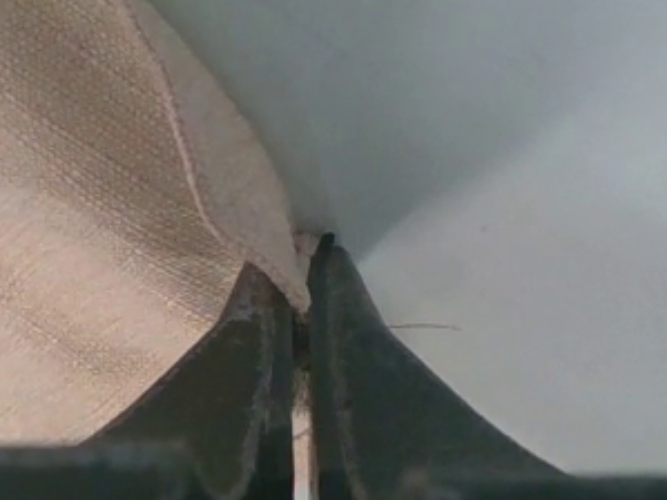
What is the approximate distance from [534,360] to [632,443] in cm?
2.7

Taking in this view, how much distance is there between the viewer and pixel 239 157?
0.436 ft

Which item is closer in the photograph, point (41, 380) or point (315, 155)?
point (315, 155)

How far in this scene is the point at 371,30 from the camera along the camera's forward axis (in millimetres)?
118

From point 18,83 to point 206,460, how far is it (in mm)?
76

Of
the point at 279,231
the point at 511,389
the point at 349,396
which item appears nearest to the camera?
the point at 349,396

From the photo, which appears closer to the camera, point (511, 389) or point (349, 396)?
point (349, 396)

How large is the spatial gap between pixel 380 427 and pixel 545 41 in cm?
5.6

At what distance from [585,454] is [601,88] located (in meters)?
0.08

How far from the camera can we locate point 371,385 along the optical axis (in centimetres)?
9.3

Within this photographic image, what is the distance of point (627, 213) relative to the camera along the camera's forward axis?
13.2cm

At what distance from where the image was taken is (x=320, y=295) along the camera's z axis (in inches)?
4.74

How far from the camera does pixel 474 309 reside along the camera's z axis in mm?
151

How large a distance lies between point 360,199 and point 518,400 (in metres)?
0.05

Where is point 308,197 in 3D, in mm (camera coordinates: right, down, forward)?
(-4, -8, 140)

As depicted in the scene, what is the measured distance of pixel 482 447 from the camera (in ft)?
0.26

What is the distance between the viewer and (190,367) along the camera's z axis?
9.7 centimetres

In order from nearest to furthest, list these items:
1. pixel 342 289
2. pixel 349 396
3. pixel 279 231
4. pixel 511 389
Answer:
pixel 349 396 < pixel 342 289 < pixel 279 231 < pixel 511 389

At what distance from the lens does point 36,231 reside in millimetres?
150

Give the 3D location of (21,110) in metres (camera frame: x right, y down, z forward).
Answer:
(-0.044, -0.020, 0.132)

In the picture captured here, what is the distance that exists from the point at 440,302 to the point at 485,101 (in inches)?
1.53

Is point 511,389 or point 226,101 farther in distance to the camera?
point 511,389

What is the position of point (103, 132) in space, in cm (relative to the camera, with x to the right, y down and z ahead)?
(-3.2, -1.7, 13.4)
